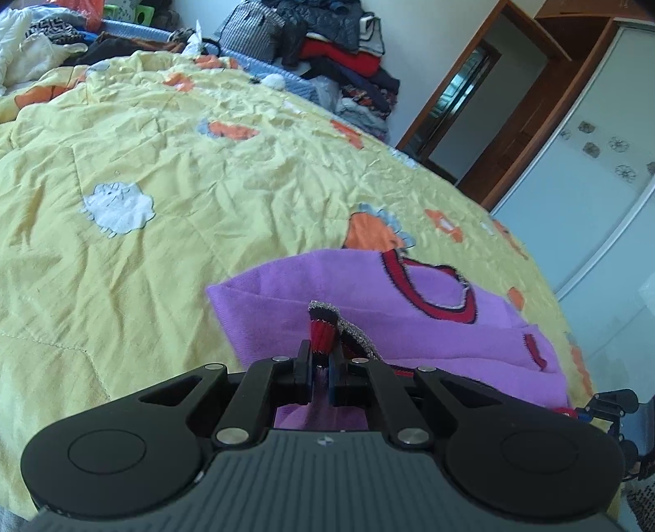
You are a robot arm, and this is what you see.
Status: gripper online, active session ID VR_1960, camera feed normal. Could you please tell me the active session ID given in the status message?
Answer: The active session ID is VR_1960.
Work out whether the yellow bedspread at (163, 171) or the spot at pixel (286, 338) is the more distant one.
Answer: the yellow bedspread at (163, 171)
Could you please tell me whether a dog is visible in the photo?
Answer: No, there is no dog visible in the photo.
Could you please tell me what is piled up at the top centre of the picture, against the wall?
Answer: It is a pile of folded clothes and fabrics.
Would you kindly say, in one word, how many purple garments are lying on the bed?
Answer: One
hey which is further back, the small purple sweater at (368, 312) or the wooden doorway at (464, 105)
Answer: the wooden doorway
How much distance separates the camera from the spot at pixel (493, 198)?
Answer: 157.3 cm
